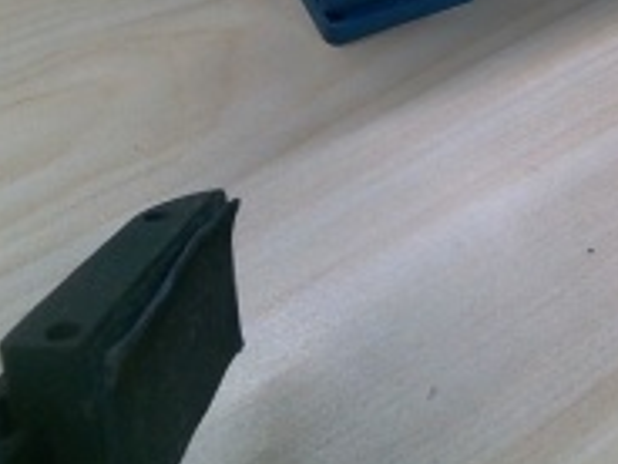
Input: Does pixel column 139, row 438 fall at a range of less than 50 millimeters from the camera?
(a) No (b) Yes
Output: (a) No
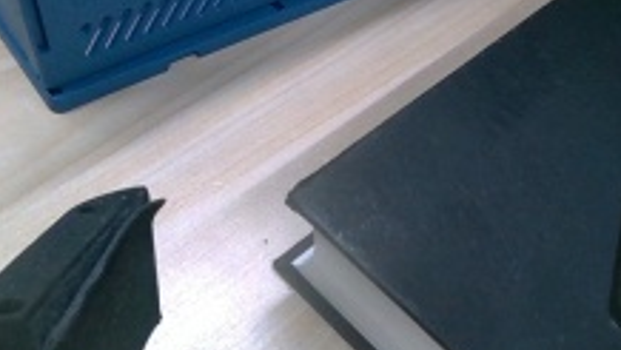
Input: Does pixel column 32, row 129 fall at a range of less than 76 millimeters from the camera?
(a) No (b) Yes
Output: (a) No
